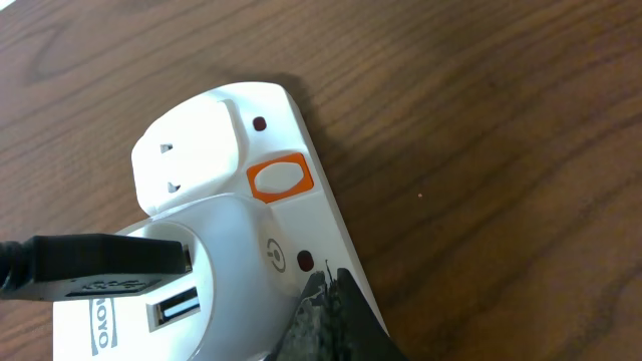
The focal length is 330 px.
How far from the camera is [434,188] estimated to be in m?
0.122

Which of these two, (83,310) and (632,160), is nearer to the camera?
(83,310)

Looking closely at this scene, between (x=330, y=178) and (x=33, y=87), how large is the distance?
23.0cm

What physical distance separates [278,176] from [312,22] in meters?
0.088

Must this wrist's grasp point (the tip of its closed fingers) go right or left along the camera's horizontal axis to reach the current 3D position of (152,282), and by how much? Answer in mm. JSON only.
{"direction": "left", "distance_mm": 37}

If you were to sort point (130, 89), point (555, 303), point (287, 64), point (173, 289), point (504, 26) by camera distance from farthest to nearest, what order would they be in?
1. point (130, 89)
2. point (287, 64)
3. point (504, 26)
4. point (555, 303)
5. point (173, 289)

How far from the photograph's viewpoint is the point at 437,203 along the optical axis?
0.393ft

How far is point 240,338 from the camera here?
7.3cm

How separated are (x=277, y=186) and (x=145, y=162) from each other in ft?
0.180

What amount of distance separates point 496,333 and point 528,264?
0.025 m

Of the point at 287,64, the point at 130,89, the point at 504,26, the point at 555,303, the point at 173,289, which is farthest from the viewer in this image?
the point at 130,89

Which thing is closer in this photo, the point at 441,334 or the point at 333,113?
the point at 441,334

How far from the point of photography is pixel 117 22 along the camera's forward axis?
213mm

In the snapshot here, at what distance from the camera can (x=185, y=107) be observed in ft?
0.439

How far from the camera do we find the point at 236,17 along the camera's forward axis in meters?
0.180

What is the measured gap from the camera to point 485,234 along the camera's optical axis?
0.368 feet

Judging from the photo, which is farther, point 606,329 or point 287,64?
point 287,64

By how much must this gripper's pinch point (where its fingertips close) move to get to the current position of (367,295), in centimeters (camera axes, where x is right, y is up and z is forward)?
(1.7, -0.6, 1.8)

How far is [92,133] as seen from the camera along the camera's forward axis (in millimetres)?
191

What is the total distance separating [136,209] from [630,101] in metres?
0.209

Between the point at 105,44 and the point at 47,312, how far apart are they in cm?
16.3

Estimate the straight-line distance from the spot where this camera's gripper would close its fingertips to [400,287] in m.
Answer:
0.037

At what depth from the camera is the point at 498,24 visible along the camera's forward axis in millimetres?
131

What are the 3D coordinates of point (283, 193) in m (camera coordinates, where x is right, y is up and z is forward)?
(-0.012, -0.005, 0.118)

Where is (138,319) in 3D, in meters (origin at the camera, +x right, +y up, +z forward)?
(-0.042, -0.033, 0.076)

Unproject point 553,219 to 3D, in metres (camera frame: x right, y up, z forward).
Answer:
(0.078, -0.013, 0.107)

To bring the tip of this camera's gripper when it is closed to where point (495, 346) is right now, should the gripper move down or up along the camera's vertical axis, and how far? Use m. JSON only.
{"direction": "down", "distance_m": 0.019}
